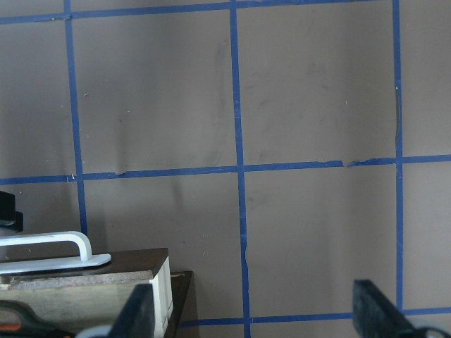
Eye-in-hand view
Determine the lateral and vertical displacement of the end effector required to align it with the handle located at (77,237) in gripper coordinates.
left: 18.6 centimetres, down: 4.2 centimetres
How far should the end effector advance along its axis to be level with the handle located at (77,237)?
21.1 centimetres
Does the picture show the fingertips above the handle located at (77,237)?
no
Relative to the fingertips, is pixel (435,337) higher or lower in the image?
lower
